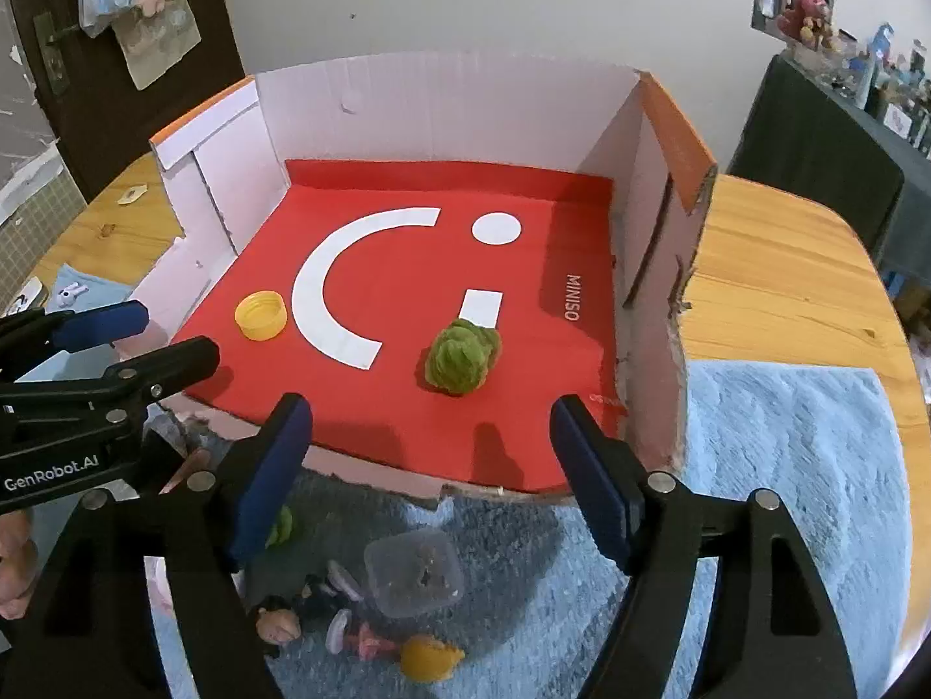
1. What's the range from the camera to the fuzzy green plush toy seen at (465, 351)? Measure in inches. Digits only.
6
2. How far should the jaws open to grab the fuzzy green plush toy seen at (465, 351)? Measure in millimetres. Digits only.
27
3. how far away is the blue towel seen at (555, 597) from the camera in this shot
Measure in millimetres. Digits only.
118
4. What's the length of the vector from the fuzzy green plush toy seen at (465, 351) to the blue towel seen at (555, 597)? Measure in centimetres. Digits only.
11
